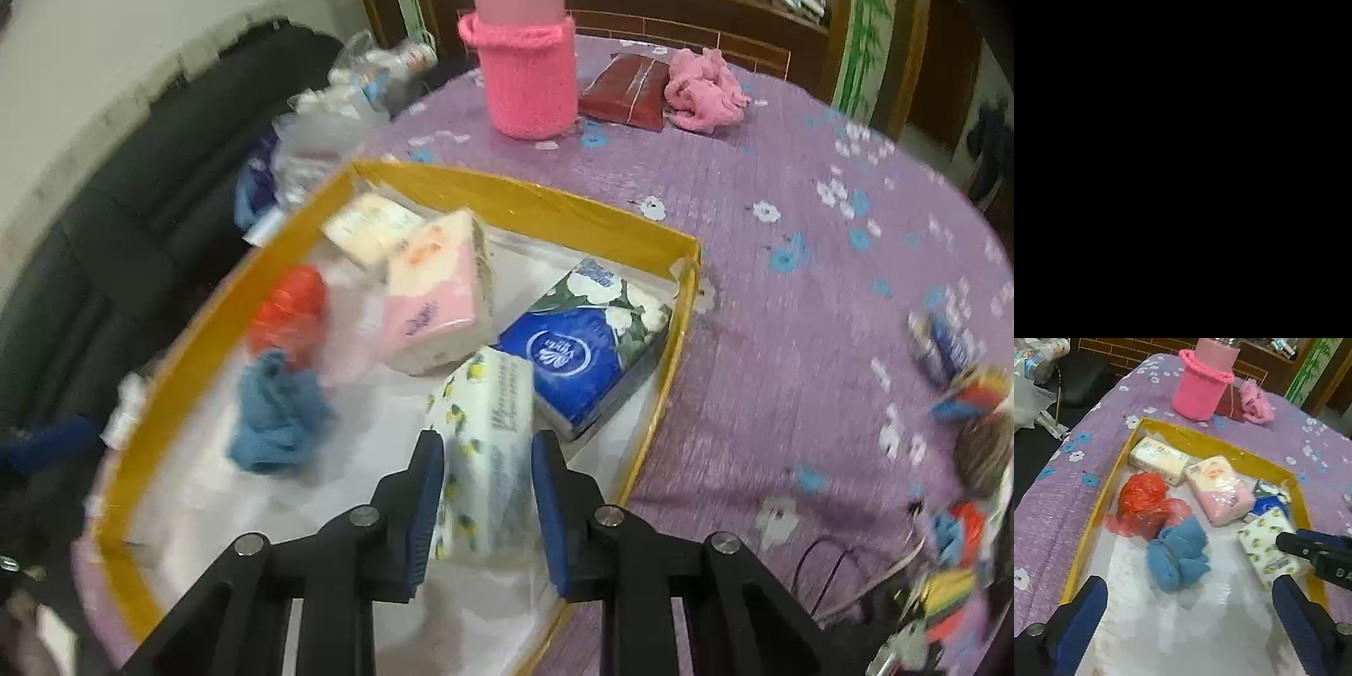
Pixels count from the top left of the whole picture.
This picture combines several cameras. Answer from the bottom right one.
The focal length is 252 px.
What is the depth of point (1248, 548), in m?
0.25
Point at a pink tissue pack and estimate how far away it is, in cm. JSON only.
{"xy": [1218, 490], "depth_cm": 26.4}
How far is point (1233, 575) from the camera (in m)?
0.23
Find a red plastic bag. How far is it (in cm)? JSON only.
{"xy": [1146, 498], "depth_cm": 22.3}
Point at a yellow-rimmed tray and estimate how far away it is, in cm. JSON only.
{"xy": [1089, 542], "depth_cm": 18.1}
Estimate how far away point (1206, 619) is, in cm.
19.8
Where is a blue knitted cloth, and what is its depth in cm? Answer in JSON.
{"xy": [1178, 555], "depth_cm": 19.7}
